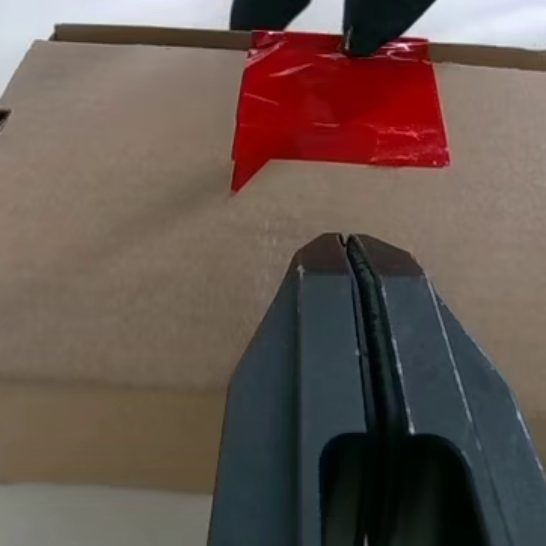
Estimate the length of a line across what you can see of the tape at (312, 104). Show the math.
True size ≈ 4.7 cm
Edges: (237, 113), (437, 90)
Apparent size = √((437 - 237)² + (113 - 90)²) = 201 px
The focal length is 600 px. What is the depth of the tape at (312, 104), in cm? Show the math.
Distance = focal length · true size / apparent size = 600 · 4.7 / 201 = 14.0 cm
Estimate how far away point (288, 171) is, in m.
0.121
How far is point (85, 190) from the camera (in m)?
0.117
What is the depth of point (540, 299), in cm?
10.4
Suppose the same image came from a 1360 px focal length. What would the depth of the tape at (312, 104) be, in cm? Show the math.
Distance = focal length · true size / apparent size = 1360 · 4.7 / 201 = 31.8 cm
